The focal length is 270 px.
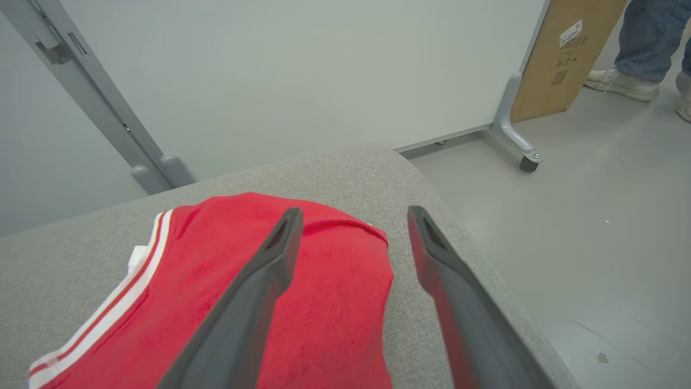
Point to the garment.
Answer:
[334, 292]

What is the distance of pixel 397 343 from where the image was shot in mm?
199

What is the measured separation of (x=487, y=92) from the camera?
27.71 inches

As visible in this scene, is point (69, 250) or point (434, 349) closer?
point (434, 349)

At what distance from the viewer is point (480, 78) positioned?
2.188 ft

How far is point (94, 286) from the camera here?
0.802 feet

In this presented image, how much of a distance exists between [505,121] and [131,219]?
88.1cm

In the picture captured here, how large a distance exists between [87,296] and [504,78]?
2.883ft

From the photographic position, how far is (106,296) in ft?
0.769

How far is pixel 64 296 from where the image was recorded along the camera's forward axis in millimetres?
238

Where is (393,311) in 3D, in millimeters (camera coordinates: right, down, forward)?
(39, 95, 214)

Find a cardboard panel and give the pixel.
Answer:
[561,60]

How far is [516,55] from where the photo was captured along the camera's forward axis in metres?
0.641

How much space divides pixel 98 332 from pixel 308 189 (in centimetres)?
22.2

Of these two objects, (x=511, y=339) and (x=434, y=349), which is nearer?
(x=511, y=339)

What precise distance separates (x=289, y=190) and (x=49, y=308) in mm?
245

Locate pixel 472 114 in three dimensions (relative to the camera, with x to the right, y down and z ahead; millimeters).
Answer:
(356, -219, 747)

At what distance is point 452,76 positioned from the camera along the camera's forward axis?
0.641 m

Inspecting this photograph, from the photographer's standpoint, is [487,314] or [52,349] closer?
[487,314]
